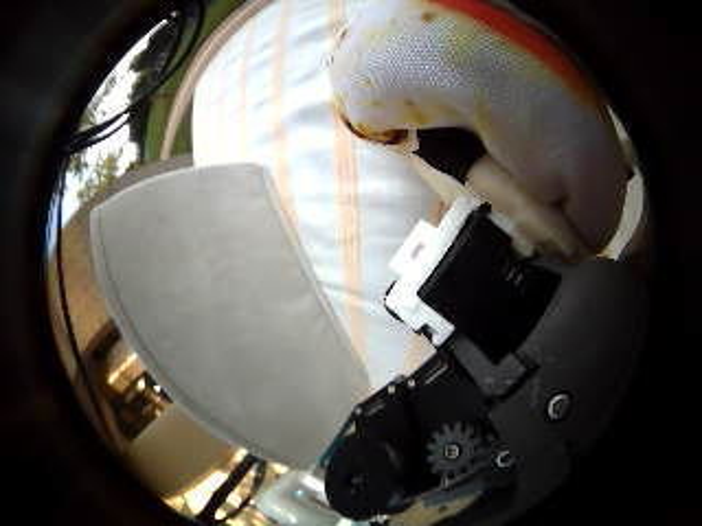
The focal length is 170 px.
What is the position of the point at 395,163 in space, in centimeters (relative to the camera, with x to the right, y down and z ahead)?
(2.7, -5.6, 8.8)

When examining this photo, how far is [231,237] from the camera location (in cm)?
10.9

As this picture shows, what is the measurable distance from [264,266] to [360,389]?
20.8 centimetres

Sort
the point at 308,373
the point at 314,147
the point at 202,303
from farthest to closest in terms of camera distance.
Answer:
the point at 308,373 → the point at 314,147 → the point at 202,303

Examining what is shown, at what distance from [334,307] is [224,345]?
11.1 centimetres

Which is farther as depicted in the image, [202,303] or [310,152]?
[310,152]

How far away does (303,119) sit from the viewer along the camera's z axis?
3.97 inches

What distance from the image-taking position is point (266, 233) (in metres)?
0.13

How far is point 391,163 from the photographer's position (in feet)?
0.29

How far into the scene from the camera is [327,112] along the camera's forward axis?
9.1 centimetres

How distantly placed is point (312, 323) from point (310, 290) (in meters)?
0.03

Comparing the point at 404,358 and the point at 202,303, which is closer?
the point at 202,303

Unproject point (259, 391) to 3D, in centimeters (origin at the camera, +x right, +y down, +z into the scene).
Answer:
(-7.1, 10.5, 9.8)

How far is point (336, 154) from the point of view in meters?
0.10

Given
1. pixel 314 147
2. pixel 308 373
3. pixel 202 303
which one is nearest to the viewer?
pixel 202 303

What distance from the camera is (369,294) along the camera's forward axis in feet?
0.46

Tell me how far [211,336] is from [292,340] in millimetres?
69

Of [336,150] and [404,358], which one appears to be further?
[404,358]

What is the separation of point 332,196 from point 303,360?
147mm

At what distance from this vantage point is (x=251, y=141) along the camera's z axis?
0.444 feet

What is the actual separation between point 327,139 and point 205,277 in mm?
127

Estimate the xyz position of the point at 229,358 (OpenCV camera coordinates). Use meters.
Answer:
(-0.085, 0.070, 0.089)

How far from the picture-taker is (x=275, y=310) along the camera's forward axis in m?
0.13
